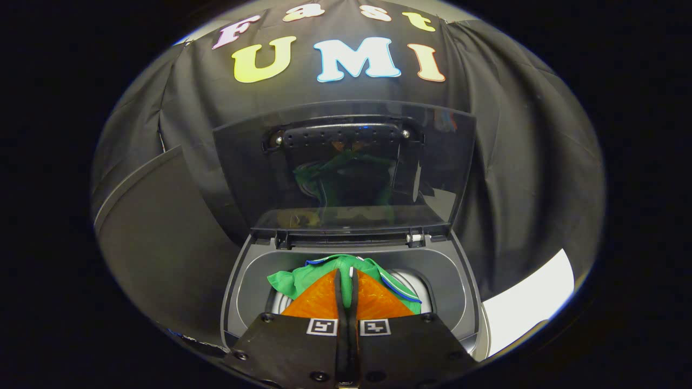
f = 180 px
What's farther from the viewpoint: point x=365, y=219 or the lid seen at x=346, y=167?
Point x=365, y=219 is further.

